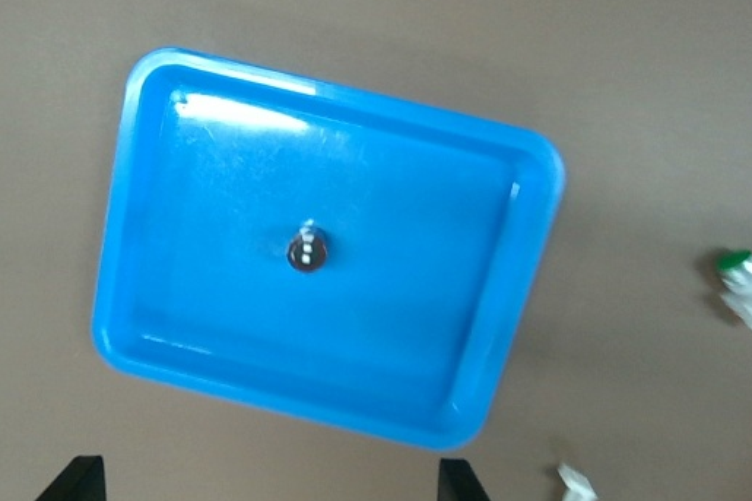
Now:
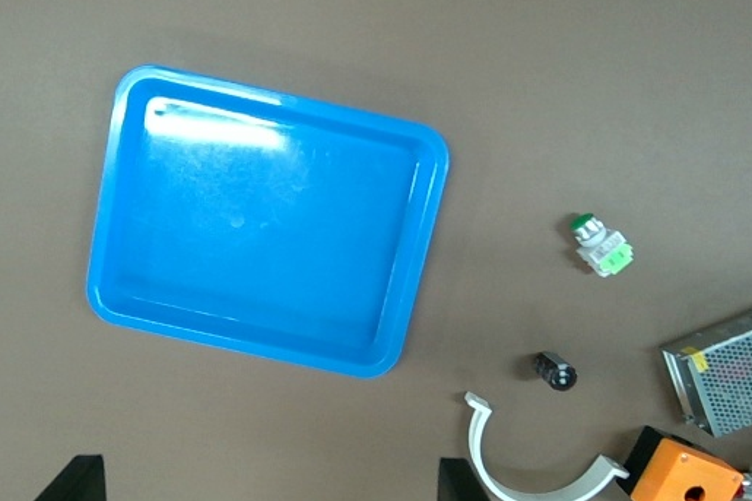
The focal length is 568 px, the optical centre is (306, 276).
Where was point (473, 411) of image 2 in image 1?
[568, 490]
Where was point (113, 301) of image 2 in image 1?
[122, 344]
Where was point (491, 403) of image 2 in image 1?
[593, 482]
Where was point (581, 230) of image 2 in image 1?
[735, 272]
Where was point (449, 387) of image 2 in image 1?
[540, 460]
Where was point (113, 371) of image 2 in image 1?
[124, 424]
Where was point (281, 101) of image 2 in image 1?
[340, 96]
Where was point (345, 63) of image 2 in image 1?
[427, 45]
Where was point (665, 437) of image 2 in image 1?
out of view
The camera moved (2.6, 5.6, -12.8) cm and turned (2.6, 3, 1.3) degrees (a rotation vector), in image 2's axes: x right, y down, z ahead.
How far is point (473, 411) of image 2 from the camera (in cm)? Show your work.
In image 1: (568, 490)
Lens distortion: small
Corrected for the turn = (568, 490) rotated by (-2.6, -3, -1.3) degrees = (542, 509)
Shift in y = 509 - 411 = 98 px
Pixels from centre = 509 - 276 = 233 px
Depth = (focal length * move down - pixels from centre * move ahead) / shift = (568 * 5.6 - 233 * (-12.8)) / 98 = (3180.8 - (-2982.4)) / 98 = 6163.2 / 98 = 62.9 cm
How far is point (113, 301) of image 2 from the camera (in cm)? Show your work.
In image 1: (122, 344)
Lens distortion: small
Corrected for the turn = (122, 344) rotated by (-2.6, -3, -1.3) degrees = (89, 376)
Shift in y = 376 - 301 = 75 px
Pixels from centre = 376 - 276 = 100 px
Depth = (focal length * move down - pixels from centre * move ahead) / shift = (568 * 5.6 - 100 * (-12.8)) / 75 = (3180.8 - (-1280)) / 75 = 4460.8 / 75 = 59.5 cm
